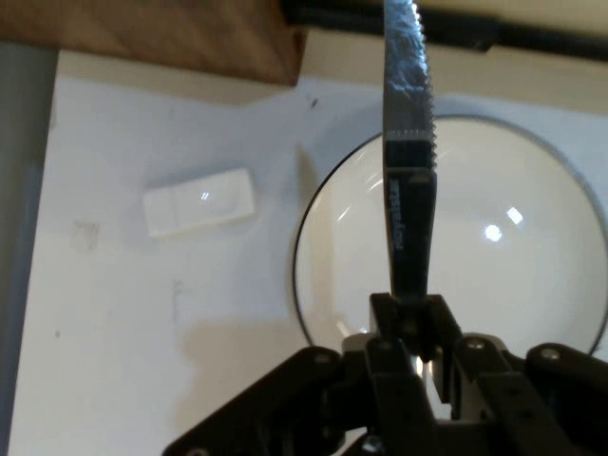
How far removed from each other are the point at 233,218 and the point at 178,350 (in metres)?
0.097

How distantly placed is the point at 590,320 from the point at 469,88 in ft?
0.532

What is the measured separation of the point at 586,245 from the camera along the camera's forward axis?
344mm

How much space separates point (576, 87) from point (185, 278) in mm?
283

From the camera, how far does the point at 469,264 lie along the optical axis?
367 millimetres

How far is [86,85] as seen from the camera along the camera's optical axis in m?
0.412

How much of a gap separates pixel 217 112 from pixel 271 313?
0.144 metres

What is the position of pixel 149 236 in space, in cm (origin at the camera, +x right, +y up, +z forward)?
(-10.7, -0.6, 39.7)

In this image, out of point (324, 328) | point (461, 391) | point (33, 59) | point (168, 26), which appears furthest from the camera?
point (33, 59)

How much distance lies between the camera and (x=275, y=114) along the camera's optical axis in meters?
0.393

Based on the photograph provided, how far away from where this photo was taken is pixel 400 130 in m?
0.153

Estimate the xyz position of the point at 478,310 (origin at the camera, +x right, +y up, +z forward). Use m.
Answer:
(0.110, -0.052, 0.365)

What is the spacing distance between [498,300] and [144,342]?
234mm

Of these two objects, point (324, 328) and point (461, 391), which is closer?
point (461, 391)

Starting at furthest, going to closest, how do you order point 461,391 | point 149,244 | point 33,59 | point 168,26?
point 33,59
point 149,244
point 168,26
point 461,391

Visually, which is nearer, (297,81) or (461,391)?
(461,391)

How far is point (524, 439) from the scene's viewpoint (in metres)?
0.094

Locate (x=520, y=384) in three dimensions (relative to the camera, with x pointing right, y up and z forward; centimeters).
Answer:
(4.1, -3.0, 11.1)

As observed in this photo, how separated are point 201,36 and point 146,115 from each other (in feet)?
0.309

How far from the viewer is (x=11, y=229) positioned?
0.477 metres

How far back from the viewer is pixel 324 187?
13.73 inches

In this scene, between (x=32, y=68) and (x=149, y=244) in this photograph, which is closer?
(x=149, y=244)

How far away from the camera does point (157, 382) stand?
389 mm
